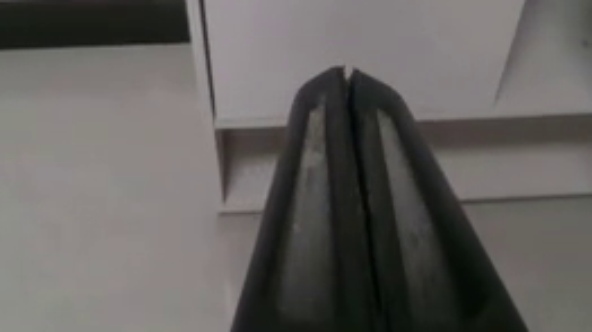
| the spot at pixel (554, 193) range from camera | 65.0 centimeters |
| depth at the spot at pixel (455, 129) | 67.6 centimeters |
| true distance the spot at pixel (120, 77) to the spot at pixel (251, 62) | 28.0 centimeters |
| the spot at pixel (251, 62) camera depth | 48.3 centimeters |
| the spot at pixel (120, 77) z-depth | 72.2 centimeters |
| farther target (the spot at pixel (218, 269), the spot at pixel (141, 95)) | the spot at pixel (141, 95) |
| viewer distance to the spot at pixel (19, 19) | 71.9 centimeters |
